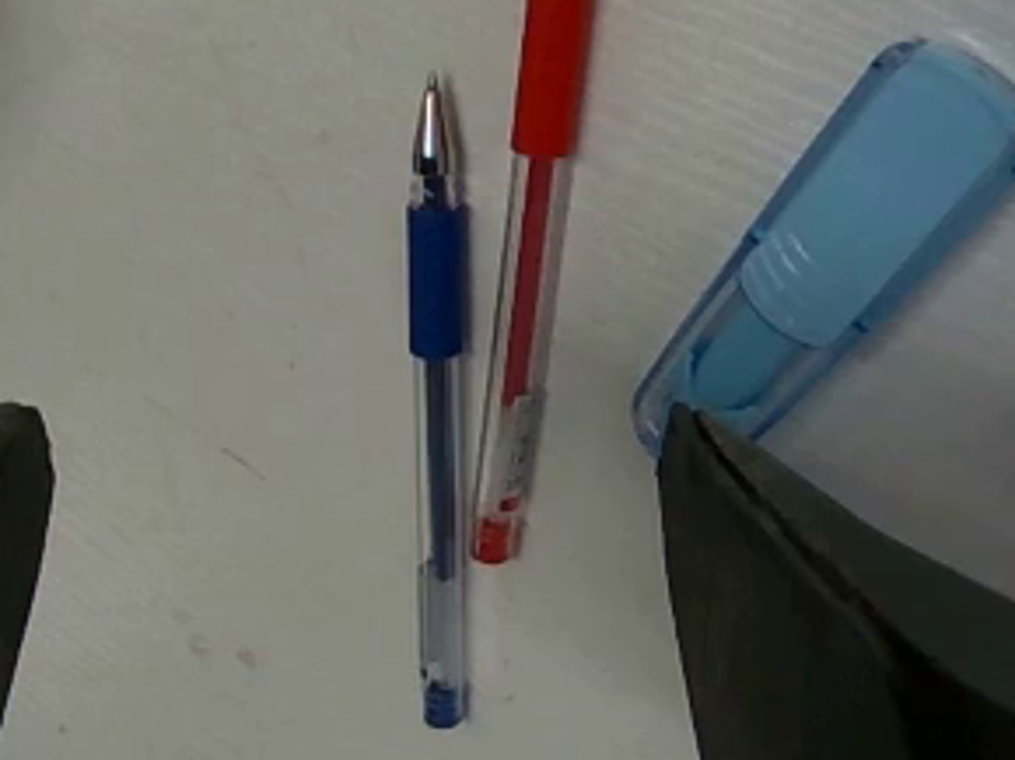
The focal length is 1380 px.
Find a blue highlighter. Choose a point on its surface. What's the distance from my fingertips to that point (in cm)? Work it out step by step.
Where the fingertips would meet: pixel (352, 439), depth ≈ 14.9 cm
Blue highlighter: pixel (838, 243), depth ≈ 21.1 cm
Ahead = object depth - fingertip depth = 21.1 - 14.9 = 6.2 cm
Right of the fingertips ≈ 7.2 cm
Down from the fingertips ≈ -2.3 cm
Total distance = √(ahead² + right² + down²) = √(6.2² + 7.2² + (-2.3)²) = 9.8 cm
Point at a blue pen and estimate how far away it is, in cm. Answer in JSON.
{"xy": [435, 390], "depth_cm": 26.9}
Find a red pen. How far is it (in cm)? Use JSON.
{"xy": [533, 250], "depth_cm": 25.1}
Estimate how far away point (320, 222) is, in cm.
28.0
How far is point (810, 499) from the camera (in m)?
0.116
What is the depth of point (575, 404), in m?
0.259
